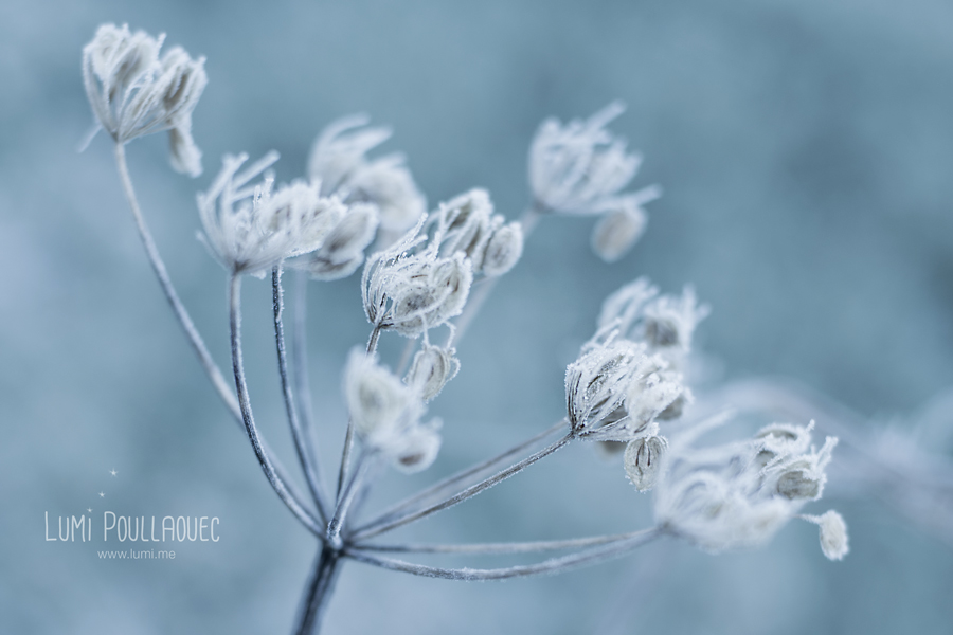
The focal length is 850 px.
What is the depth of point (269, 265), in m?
0.10
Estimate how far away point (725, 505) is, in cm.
10.2
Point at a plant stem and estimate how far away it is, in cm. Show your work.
Position in the image: (185, 318)
Endpoints: (115, 146), (319, 533)
Span in pixels = sqrt((319 - 115)**2 + (533 - 146)**2) = 437 px
Actual span ~ 5.6 cm
Depth = focal length * actual span / span in pixels = 850 * 5.6 / 437 = 10.9 cm
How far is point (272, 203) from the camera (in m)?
0.10
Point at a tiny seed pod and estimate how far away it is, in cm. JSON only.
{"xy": [645, 460], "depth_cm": 10.2}
